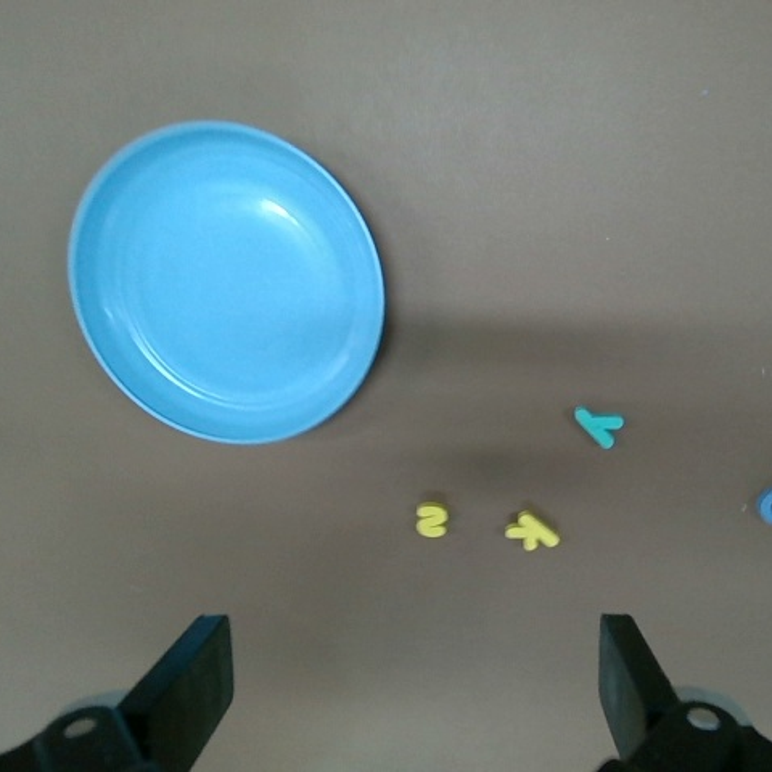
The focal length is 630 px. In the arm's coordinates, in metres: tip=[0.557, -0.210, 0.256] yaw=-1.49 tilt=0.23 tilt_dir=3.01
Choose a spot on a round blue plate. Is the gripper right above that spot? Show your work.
Round blue plate: pixel (227, 282)
Where the gripper would land: (460, 364)
Offset right in the image ≈ -0.150 m
Offset up in the image ≈ 0.057 m
Image right, in the arm's axes = (cos(yaw), sin(yaw)) = (cos(-1.49), sin(-1.49)) = (0.081, -0.997)
Image up, in the arm's axes = (-sin(yaw), cos(yaw)) = (0.997, 0.081)
Move = offset right * image right + offset up * image up = -0.150 * (0.081, -0.997) + 0.057 * (0.997, 0.081) = (0.045, 0.154) m
New position = tip + move = (0.557, -0.210) + (0.045, 0.154) = (0.602, -0.056) m
Length of the move = sqrt(0.045^2 + 0.154^2) = 0.160 m
Lined up (within 0.02 m)? 0.160 >= 0.02, so no
